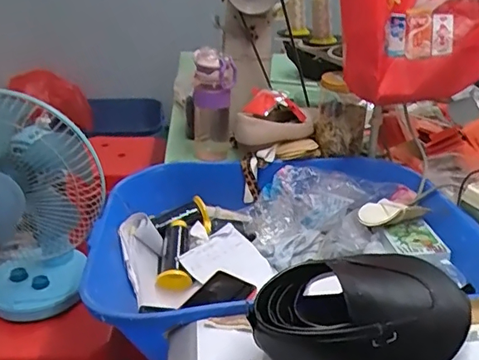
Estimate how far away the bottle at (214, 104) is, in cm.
109.4
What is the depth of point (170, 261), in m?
0.918
